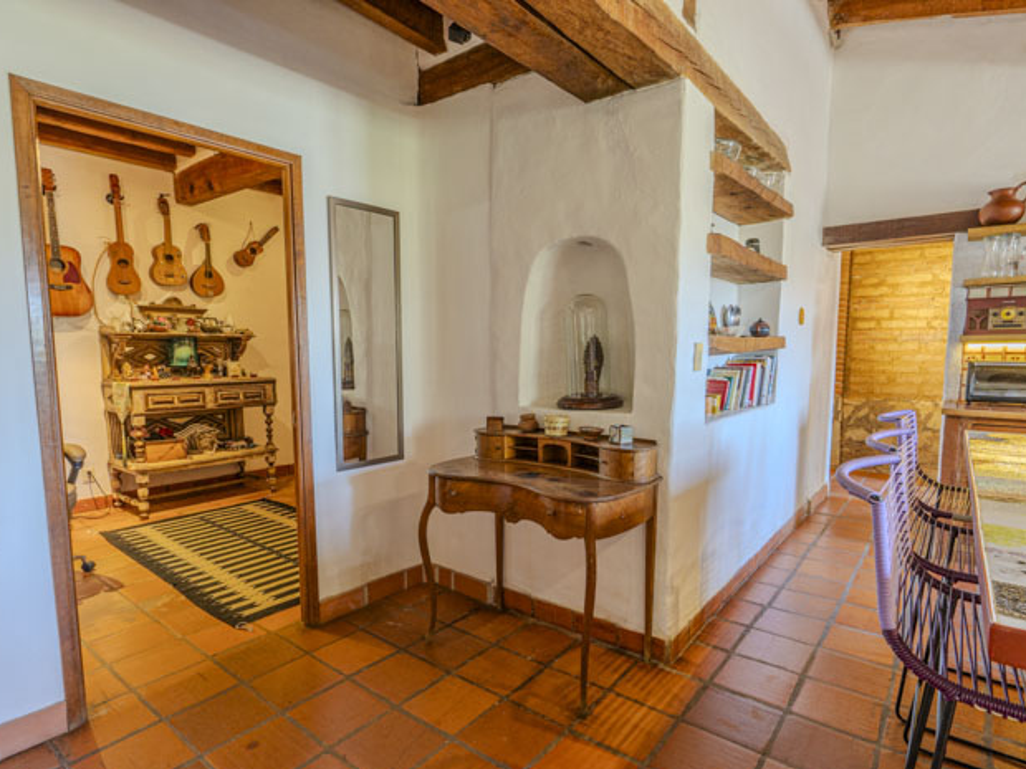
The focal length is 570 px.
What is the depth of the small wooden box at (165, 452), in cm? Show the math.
Edge pixels: (144, 452), (186, 449)
Real span: about 33.4 cm
Span in pixels = sqrt((186 - 144)^2 + (452 - 449)^2) = 42 px
Distance from the camera = focal length * real span / span in pixels = 570 * 33.4 / 42 = 453.3 cm
